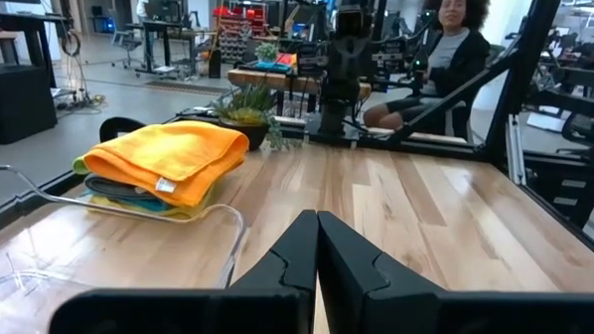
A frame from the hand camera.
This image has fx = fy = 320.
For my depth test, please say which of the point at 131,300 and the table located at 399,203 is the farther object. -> The table located at 399,203.
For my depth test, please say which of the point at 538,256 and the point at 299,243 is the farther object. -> The point at 538,256.
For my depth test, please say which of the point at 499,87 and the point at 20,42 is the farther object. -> The point at 20,42.
